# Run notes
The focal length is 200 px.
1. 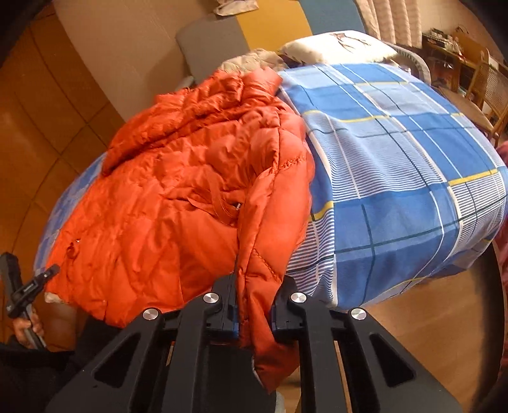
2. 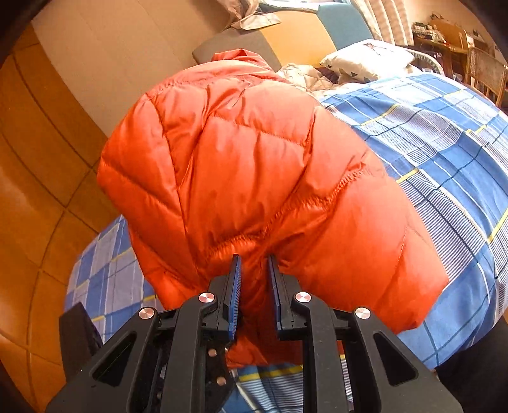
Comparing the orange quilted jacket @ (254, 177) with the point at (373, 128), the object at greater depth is the point at (373, 128).
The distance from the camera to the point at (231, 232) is 4.3 inches.
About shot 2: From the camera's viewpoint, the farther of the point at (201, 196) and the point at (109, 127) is the point at (109, 127).
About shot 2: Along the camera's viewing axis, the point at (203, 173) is 4.3 inches out.
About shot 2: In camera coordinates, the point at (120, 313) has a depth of 12.7 inches.
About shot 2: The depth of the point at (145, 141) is 4.0 inches.
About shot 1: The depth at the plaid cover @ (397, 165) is 7.3 inches.
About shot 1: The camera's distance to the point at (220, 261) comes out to 6.1 inches.
